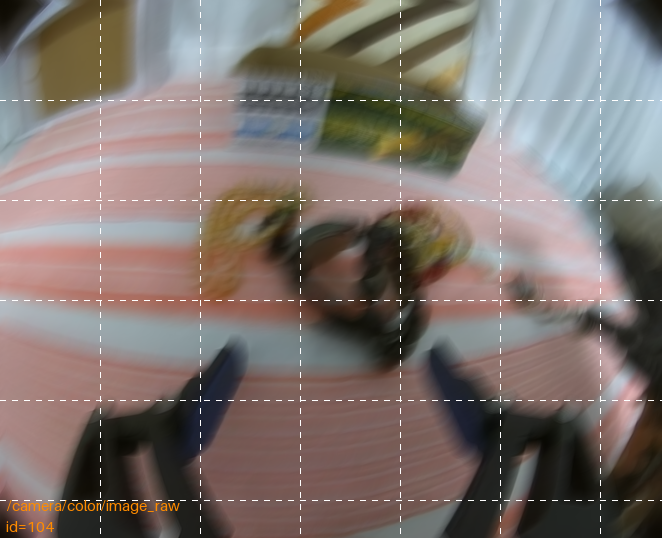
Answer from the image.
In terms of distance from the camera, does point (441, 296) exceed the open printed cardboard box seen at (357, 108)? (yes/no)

no

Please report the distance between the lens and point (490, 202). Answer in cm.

It's roughly 29.2 cm from the lens.

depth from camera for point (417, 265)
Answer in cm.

17.3 cm.

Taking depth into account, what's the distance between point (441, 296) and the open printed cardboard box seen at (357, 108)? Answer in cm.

I'd say 18.9 cm.

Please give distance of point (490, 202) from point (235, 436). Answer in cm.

Close to 35.7 cm.

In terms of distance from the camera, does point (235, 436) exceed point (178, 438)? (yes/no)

yes

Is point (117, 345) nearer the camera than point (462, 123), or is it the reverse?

Point (117, 345) is nearer.

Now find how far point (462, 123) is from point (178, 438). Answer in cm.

Looks like 33.7 cm.

